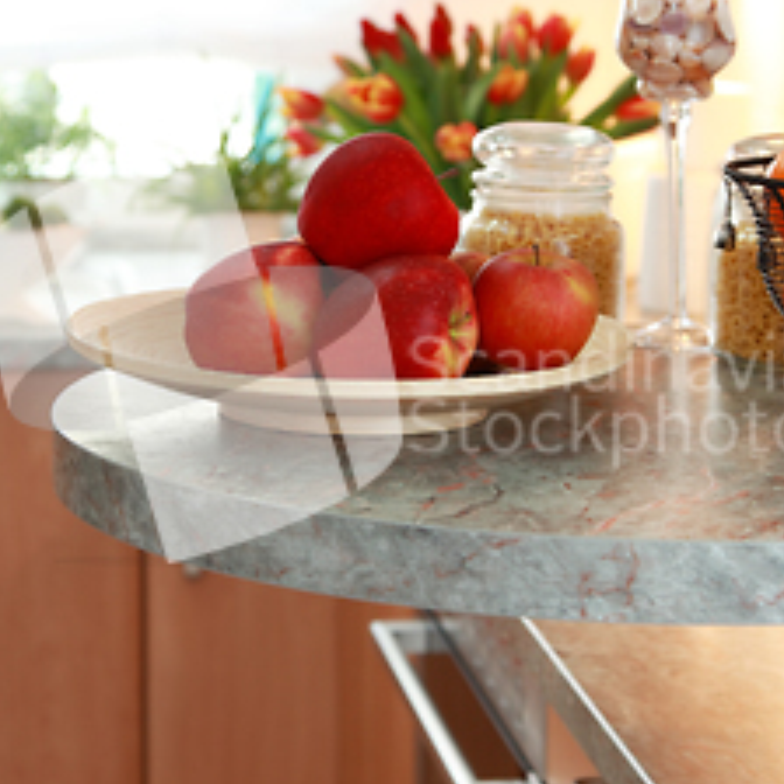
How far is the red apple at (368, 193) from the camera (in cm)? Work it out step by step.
Opposite edges: (298, 212), (458, 212)
Real size ≈ 8.8 cm
Size in pixels = 458 - 298 = 160 px
Focal length ≈ 1960 px
Depth = focal length × real size / size in pixels = 1960 × 8.8 / 160 = 107.8 cm
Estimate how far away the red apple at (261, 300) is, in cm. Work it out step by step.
Opposite edges: (186, 305), (320, 305)
Real size ≈ 7.1 cm
Size in pixels = 320 - 186 = 134 px
Depth = focal length × real size / size in pixels = 1960 × 7.1 / 134 = 103.9 cm
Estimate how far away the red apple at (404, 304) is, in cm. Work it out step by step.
Opposite edges: (322, 351), (476, 351)
Real size ≈ 8.0 cm
Size in pixels = 476 - 322 = 154 px
Depth = focal length × real size / size in pixels = 1960 × 8.0 / 154 = 101.8 cm
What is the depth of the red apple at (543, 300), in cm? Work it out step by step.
Opposite edges: (476, 308), (599, 308)
Real size ≈ 6.7 cm
Size in pixels = 599 - 476 = 123 px
Depth = focal length × real size / size in pixels = 1960 × 6.7 / 123 = 106.8 cm
